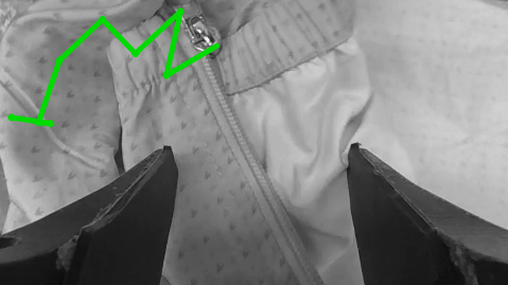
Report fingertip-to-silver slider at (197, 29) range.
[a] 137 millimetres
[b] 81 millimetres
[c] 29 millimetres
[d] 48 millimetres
[d] 48 millimetres
